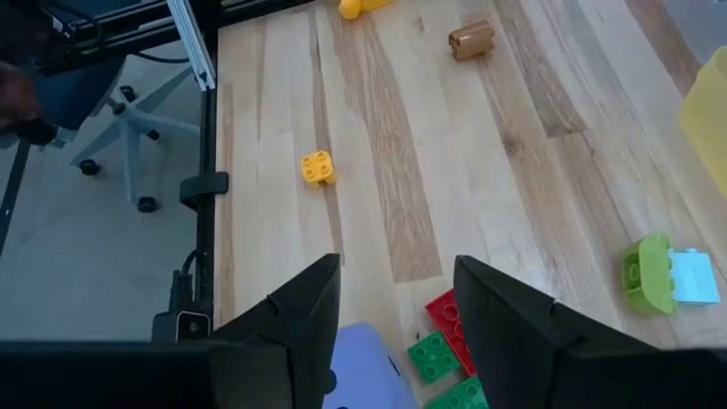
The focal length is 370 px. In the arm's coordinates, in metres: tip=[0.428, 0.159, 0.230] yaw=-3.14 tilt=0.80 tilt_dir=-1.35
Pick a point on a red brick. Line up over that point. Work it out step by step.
Red brick: at (445, 318)
Going straight down, the gripper lands at: (432, 333)
Error right in the picture ≈ 0.011 m
Error up in the picture ≈ 0.011 m
Picture right, in the arm's axes = (cos(yaw), sin(yaw)) = (cos(-3.14), sin(-3.14)) = (-1.000, -0.002)
Picture up, in the arm's axes = (-sin(yaw), cos(yaw)) = (0.002, -1.000)
Move = error right · picture right + error up · picture up = 0.011 · (-1.000, -0.002) + 0.011 · (0.002, -1.000) = (-0.011, -0.011) m
Goal = tip + move = (0.428, 0.159) + (-0.011, -0.011) = (0.417, 0.148) m
Length of the move = √((-0.011)² + (-0.011)²) = 0.016 m
Lined up already (within 0.02 m)? 0.016 < 0.02, so yes
